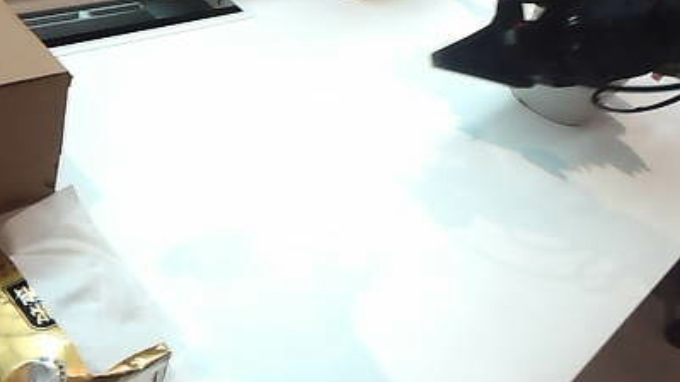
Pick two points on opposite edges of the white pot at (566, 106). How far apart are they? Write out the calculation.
Actual size ≈ 8.4 cm
Opposite edges: (524, 105), (592, 105)
Size in the image = 592 - 524 = 68 px
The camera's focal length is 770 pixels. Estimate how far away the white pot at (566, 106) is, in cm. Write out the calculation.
Depth = focal length × actual size / size in the image = 770 × 8.4 / 68 = 95.1 cm
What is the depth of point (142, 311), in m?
0.505
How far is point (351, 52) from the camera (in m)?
0.991
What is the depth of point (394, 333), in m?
0.627
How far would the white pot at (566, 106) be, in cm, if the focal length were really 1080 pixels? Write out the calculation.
Depth = focal length × actual size / size in the image = 1080 × 8.4 / 68 = 133.4 cm
